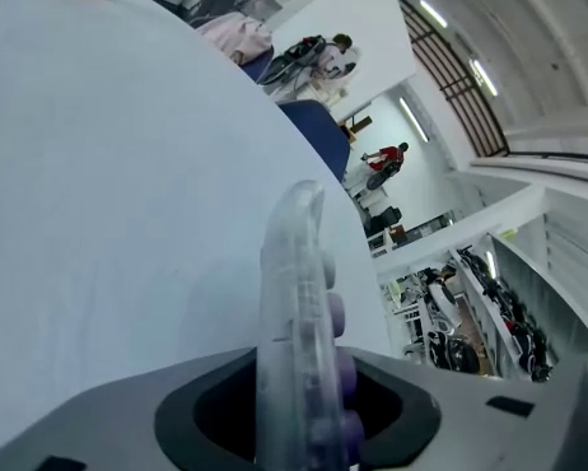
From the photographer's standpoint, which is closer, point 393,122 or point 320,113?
point 320,113

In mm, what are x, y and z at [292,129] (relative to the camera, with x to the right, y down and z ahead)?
(-4, -270, 461)

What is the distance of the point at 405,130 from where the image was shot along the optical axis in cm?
405.4

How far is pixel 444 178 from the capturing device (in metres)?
4.00

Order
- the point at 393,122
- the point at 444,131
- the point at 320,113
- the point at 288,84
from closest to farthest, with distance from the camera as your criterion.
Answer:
1. the point at 320,113
2. the point at 288,84
3. the point at 444,131
4. the point at 393,122

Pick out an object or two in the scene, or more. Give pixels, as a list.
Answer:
- table [73, 213]
- calculator [297, 377]

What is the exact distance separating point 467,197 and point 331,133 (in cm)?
460.2

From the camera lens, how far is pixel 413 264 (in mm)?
1756

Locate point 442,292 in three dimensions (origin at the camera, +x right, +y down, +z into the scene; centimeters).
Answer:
(117.2, 42.1, 125.2)

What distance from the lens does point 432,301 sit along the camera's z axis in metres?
1.27

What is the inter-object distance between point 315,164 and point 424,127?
495.5 centimetres

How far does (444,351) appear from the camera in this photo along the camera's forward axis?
76.7 centimetres

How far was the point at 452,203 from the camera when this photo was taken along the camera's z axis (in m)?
4.08

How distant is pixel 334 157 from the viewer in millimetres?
788

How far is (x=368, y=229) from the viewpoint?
4.46m

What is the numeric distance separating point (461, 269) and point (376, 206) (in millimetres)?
3830

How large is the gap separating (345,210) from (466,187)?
4646mm
